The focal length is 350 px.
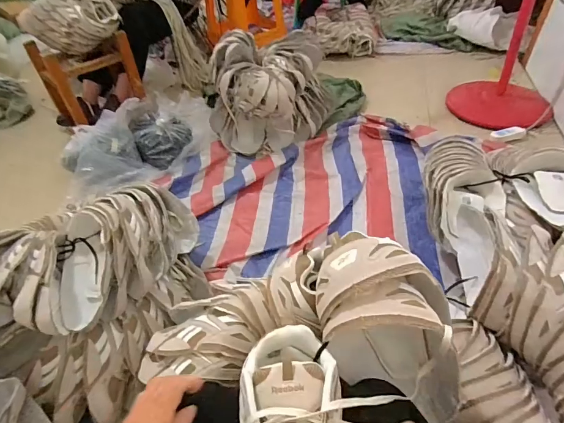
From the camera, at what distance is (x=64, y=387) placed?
26.37 inches

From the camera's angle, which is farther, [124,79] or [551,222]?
[124,79]

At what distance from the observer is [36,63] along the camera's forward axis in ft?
4.190

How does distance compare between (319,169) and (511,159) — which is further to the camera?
(319,169)

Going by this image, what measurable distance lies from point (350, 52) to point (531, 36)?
80.2 centimetres

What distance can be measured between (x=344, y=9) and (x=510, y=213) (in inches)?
64.54

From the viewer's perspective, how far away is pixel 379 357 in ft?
1.676

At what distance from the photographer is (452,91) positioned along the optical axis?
4.938ft

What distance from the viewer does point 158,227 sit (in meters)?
0.801

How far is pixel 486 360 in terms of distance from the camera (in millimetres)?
591

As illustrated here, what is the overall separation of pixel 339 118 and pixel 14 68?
1.753 meters

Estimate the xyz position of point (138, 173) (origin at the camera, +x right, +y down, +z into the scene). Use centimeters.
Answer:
(-49.2, -13.1, 120.7)

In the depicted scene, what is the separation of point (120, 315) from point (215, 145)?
799mm

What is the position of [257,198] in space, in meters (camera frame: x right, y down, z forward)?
(-0.079, -0.043, 1.153)

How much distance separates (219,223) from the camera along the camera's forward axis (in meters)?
1.092

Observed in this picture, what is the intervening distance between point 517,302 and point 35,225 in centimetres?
101.4

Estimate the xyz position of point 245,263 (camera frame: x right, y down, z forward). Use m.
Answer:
(-0.099, 0.143, 0.961)

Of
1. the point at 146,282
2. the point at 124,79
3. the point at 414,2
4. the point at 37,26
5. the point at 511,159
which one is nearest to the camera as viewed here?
the point at 146,282

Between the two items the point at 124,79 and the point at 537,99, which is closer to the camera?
the point at 537,99

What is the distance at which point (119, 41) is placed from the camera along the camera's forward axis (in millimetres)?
1353

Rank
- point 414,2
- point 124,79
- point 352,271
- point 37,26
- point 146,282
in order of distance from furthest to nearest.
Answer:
1. point 414,2
2. point 124,79
3. point 37,26
4. point 146,282
5. point 352,271

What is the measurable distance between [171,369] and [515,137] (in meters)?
1.320

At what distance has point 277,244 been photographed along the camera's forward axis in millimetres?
1005
